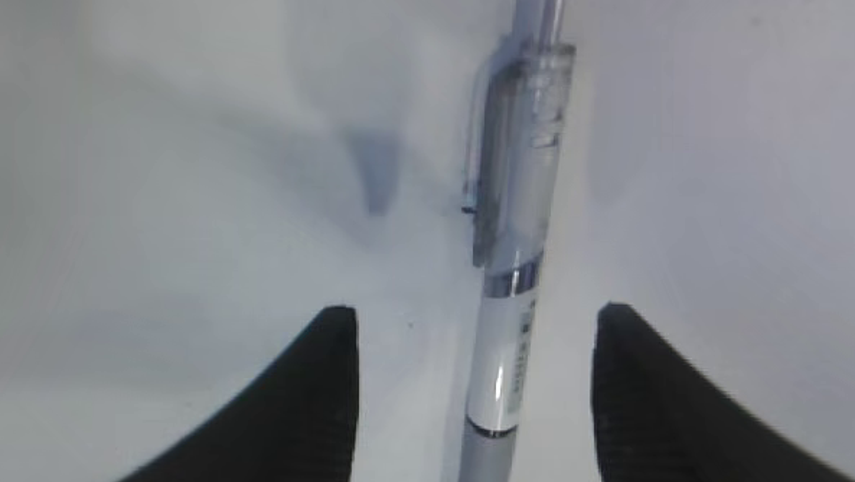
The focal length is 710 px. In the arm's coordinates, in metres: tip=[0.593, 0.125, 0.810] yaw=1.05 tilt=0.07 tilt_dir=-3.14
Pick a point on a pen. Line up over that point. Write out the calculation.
Pen: pixel (526, 95)
Spot straight below the gripper: (478, 286)
Offset right in the image ≈ 0.008 m
Offset up in the image ≈ 0.039 m
Image right, in the arm's axes = (cos(yaw), sin(yaw)) = (cos(1.05), sin(1.05)) = (0.498, 0.867)
Image up, in the arm's axes = (-sin(yaw), cos(yaw)) = (-0.867, 0.498)
Move = offset right × image right + offset up × image up = 0.008 × (0.498, 0.867) + 0.039 × (-0.867, 0.498) = (-0.030, 0.026) m
Target = tip + move = (0.593, 0.125) + (-0.030, 0.026) = (0.563, 0.151) m
Length of the move = √((-0.030)² + 0.026²) = 0.040 m
Lined up to begin with (within 0.02 m)? 0.040 ≥ 0.02, so no
